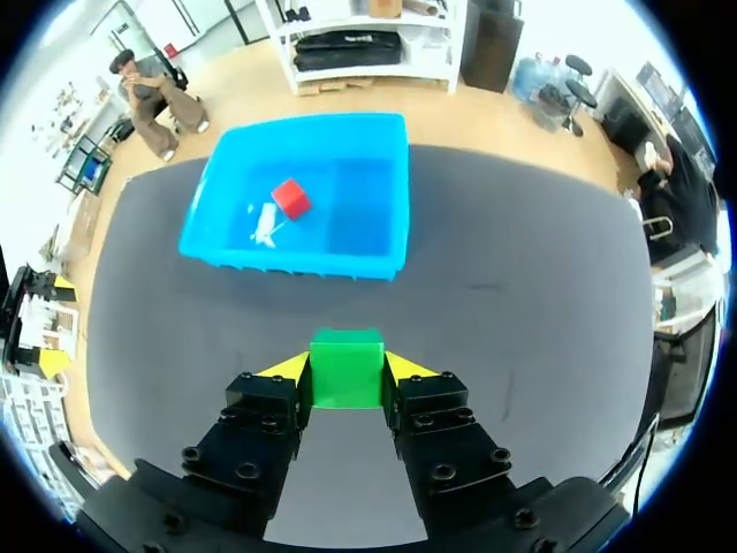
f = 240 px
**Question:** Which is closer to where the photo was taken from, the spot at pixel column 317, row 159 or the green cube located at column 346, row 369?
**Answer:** the green cube located at column 346, row 369

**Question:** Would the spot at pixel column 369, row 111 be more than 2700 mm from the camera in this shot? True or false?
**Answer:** false

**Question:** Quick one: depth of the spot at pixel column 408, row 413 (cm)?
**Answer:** 6.8 cm

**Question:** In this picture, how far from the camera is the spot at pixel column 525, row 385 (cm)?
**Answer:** 19.5 cm

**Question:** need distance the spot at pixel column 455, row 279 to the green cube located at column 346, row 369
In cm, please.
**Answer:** 17.6 cm

